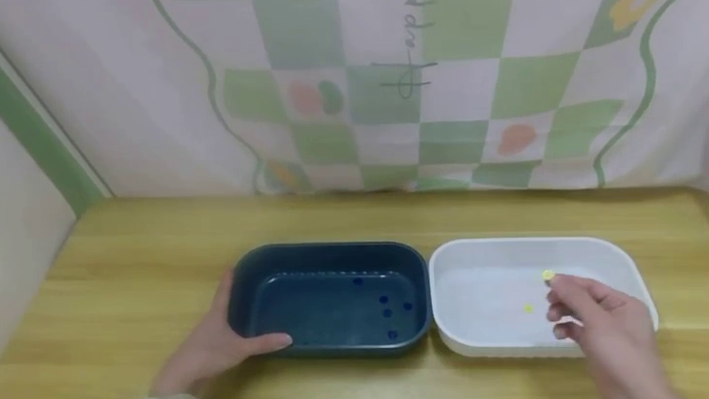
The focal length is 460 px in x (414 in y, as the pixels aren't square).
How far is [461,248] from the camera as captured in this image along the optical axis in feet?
1.898

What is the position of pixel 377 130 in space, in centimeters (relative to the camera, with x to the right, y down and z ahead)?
(3.0, -9.9, 61.1)

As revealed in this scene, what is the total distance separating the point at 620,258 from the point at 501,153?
20.8 cm

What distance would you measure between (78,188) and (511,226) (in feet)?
2.270

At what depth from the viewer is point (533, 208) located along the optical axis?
28.46 inches

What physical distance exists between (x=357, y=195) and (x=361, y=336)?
0.281 m

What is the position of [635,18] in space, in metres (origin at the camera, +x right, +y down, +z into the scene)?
(0.287, -0.203, 0.494)

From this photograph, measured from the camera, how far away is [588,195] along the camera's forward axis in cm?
73.0

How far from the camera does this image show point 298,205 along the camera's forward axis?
76.4cm

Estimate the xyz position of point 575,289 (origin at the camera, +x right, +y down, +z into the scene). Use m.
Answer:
(0.198, 0.090, 0.406)

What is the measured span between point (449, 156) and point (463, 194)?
0.107 meters

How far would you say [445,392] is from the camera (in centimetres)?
51.0

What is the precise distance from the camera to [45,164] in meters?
0.719

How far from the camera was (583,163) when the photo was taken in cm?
65.0

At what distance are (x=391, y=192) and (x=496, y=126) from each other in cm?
23.1

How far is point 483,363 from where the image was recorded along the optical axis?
0.537 metres

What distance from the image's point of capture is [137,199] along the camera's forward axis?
0.793 meters

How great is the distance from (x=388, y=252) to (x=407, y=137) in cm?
17.2
